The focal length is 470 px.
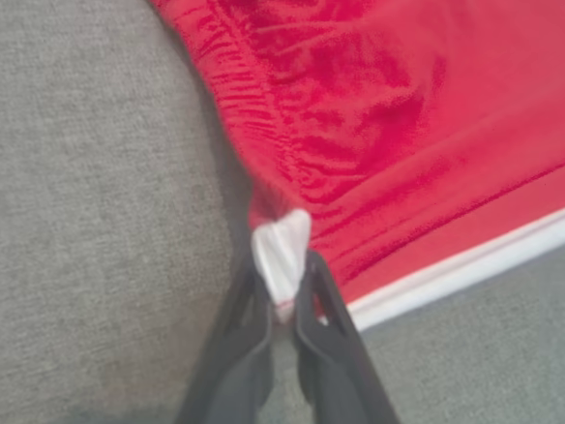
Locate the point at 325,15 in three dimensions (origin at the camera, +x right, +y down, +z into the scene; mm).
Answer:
(14, -68, 166)

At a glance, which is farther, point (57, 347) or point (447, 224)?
point (447, 224)

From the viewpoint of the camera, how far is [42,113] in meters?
0.130

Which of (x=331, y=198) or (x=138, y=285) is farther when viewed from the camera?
(x=331, y=198)

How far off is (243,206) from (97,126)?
46 mm

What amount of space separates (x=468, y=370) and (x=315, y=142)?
9.2 centimetres

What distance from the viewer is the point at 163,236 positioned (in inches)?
5.13

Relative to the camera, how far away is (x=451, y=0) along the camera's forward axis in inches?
7.87

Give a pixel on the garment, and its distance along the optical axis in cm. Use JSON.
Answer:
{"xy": [447, 54], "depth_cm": 18.9}

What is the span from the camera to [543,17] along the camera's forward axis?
22.6 cm

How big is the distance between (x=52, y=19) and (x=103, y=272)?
0.078m

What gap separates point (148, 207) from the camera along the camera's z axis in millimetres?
131

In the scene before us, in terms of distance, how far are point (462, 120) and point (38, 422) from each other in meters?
0.166

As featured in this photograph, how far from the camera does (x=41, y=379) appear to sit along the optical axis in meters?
0.110

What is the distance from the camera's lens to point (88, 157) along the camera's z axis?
0.130 m

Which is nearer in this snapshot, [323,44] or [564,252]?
[323,44]

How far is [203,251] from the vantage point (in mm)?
133

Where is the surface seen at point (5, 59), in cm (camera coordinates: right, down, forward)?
(-7.7, -4.2, 13.3)
